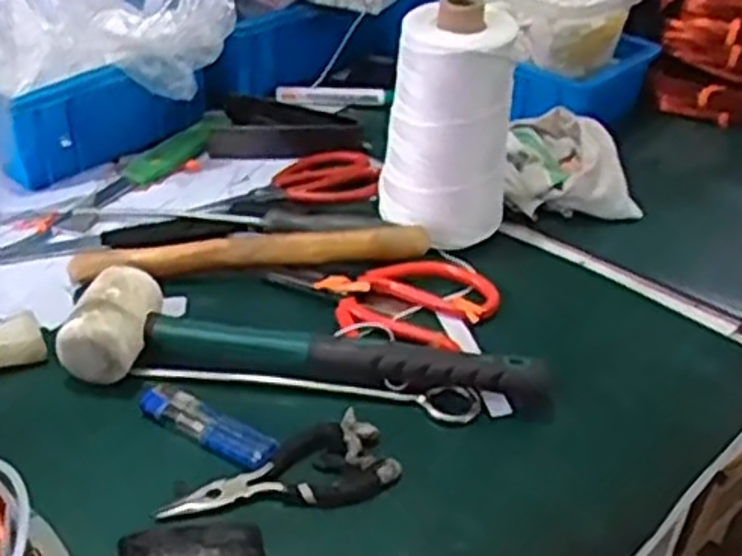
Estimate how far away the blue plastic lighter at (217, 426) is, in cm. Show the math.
Edge pixels: (142, 392), (269, 459)
Actual size across the line of sight ~ 8.2 cm
Size in the image = sqrt((269 - 142)**2 + (459 - 392)**2) = 144 px
Focal length ~ 910 px
Depth = focal length * actual size / size in the image = 910 * 8.2 / 144 = 51.8 cm
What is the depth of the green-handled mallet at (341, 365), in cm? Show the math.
Edge pixels: (66, 321), (549, 374)
Actual size across the line of sight ~ 29.5 cm
Size in the image = sqrt((549 - 66)**2 + (374 - 321)**2) = 486 px
Depth = focal length * actual size / size in the image = 910 * 29.5 / 486 = 55.2 cm
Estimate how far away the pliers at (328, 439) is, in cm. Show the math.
Edge pixels: (158, 520), (360, 420)
Actual size across the line of sight ~ 12.2 cm
Size in the image = sqrt((360 - 158)**2 + (520 - 420)**2) = 225 px
Depth = focal length * actual size / size in the image = 910 * 12.2 / 225 = 49.3 cm
